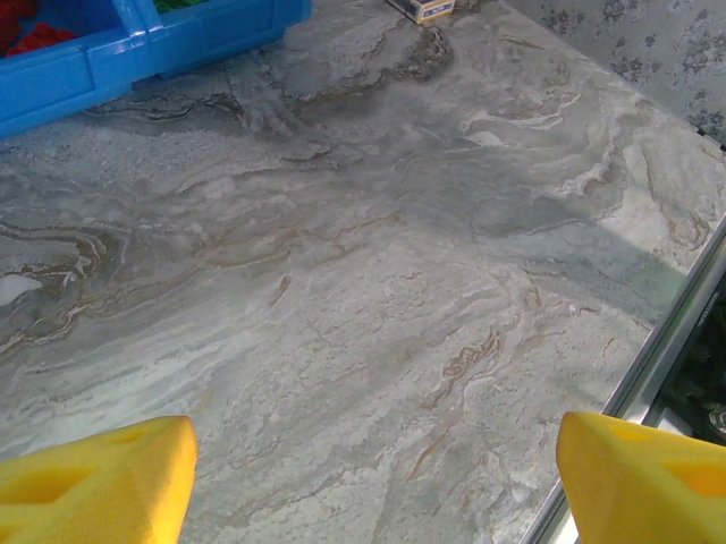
Depth check: is the table located at (374, 285) in front of the spot at pixel (397, 60) from the camera's point of view? (Y/N)
Y.
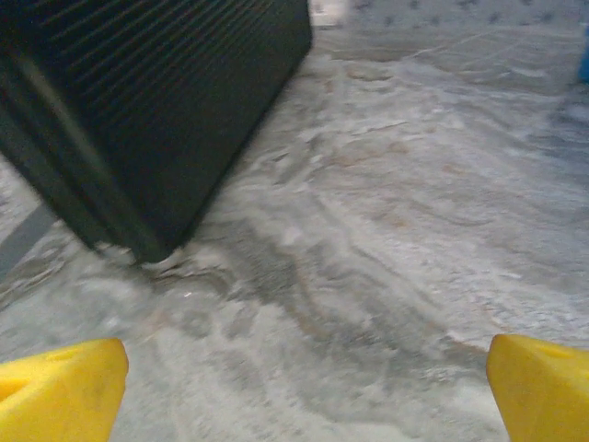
Depth check: is the spot at pixel (502, 325) in front of the spot at pixel (197, 228) from the camera's point of view? (Y/N)
Y.
